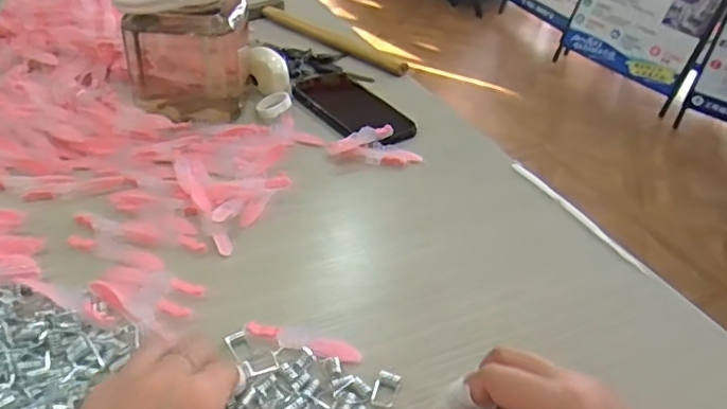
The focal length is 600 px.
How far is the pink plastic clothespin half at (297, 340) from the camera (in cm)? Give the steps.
Edge pixels: (245, 327), (362, 356)
Real size: about 8.0 cm
Size in the image = sqrt((362 - 245)^2 + (356 - 327)^2) = 121 px
Depth = focal length * real size / size in the image = 600 * 8.0 / 121 = 39.7 cm
